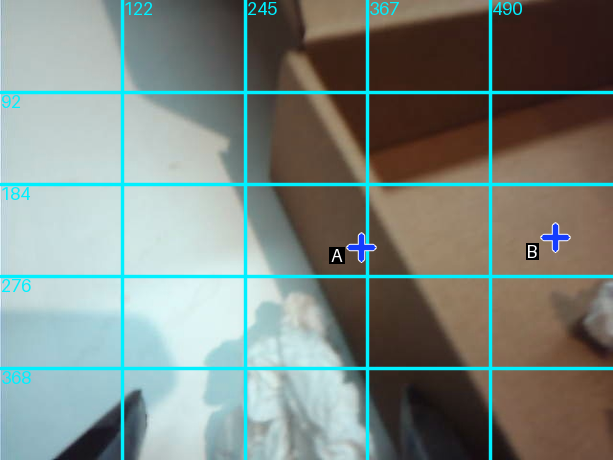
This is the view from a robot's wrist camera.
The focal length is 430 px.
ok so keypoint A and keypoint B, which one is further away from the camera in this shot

I'd go with keypoint B.

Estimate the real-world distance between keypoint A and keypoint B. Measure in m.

Straight line: 0.108 meters.

